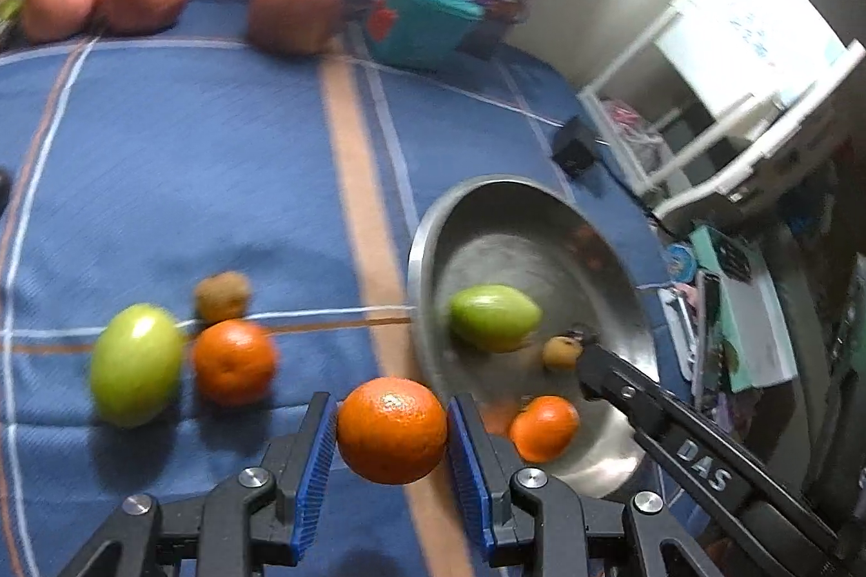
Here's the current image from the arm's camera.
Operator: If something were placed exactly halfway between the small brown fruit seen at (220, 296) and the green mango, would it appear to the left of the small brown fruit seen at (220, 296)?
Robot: no
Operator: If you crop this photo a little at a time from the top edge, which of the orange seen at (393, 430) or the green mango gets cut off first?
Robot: the green mango
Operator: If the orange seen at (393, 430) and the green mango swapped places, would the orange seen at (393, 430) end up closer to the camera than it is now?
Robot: no
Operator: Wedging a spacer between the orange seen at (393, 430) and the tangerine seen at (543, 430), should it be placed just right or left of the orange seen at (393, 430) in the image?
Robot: right
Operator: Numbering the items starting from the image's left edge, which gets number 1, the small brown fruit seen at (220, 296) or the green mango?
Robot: the small brown fruit
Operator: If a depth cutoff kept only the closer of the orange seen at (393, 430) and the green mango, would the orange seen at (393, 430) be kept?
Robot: yes
